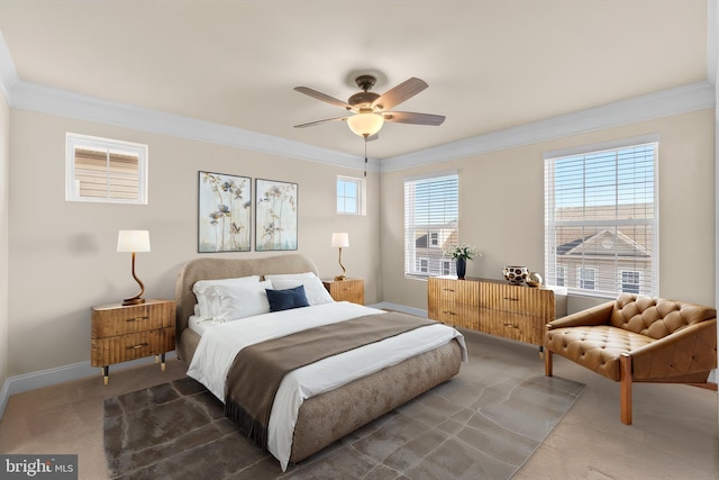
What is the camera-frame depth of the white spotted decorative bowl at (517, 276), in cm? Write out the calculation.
Opposite edges: (502, 272), (529, 272)
Real size across the view ≈ 33.3 cm
Size in the image = 529 − 502 = 27 px
Focal length ≈ 340 px
Depth = focal length × real size / size in the image = 340 × 33.3 / 27 = 419.3 cm
